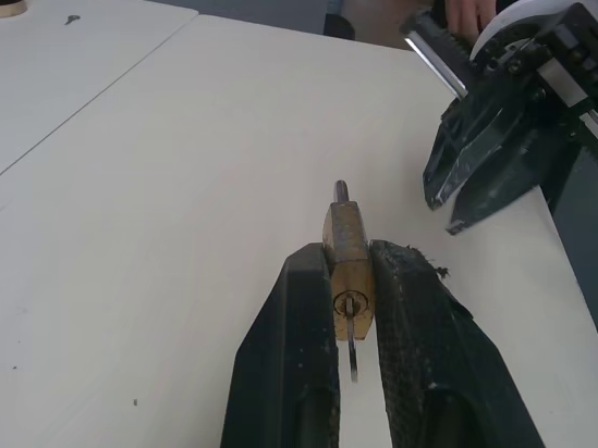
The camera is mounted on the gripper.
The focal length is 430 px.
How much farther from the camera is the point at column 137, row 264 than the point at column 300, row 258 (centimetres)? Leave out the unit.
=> 16.6
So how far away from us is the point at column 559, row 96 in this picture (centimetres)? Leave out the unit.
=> 14.7
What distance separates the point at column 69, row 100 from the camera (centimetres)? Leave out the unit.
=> 39.2
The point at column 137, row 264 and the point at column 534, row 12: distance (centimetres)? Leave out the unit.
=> 23.3
